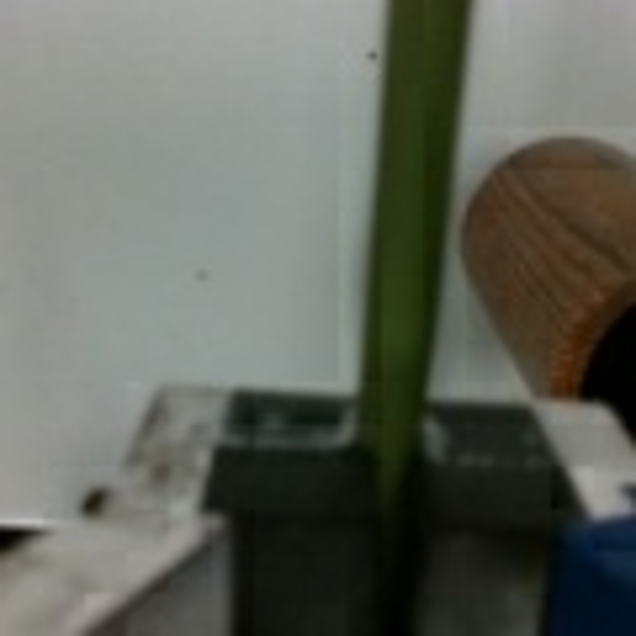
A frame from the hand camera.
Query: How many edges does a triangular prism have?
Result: A triangular prism has nine edges.
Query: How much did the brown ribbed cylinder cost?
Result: Can't tell from the photo
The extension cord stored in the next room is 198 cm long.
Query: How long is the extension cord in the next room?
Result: The extension cord is 198 cm long.
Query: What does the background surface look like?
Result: A plain, whitish surface
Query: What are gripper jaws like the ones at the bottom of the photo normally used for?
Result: They are used to grasp and hold objects.
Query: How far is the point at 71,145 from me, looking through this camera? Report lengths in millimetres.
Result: ~343 mm
